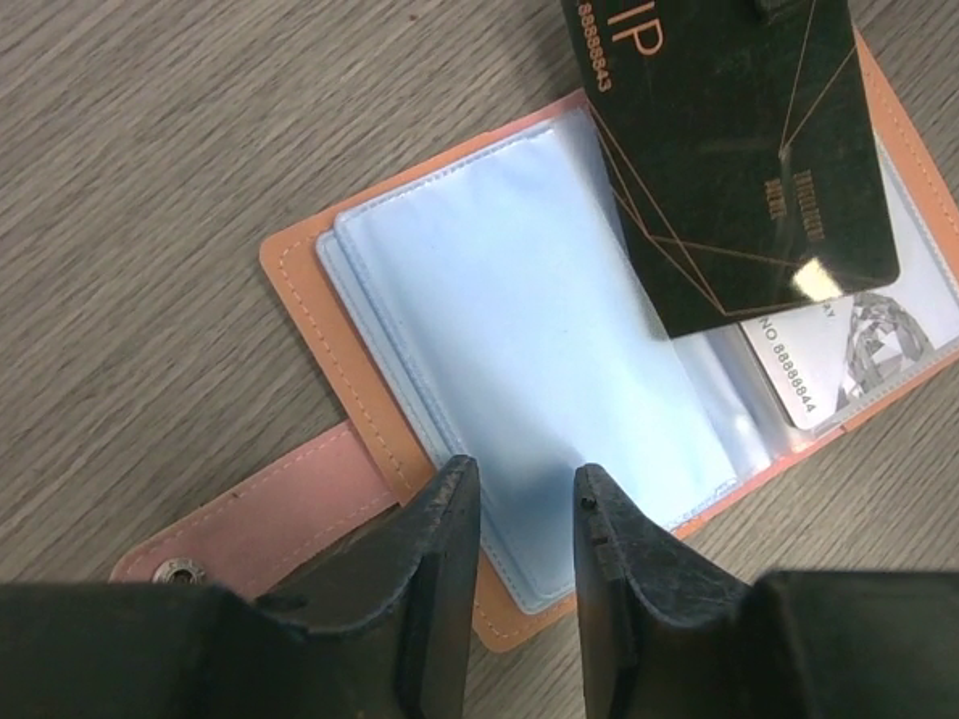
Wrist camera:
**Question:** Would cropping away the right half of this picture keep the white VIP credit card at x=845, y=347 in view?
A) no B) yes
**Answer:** A) no

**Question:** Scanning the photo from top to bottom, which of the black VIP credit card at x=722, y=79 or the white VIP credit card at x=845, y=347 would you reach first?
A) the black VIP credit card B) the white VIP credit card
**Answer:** A) the black VIP credit card

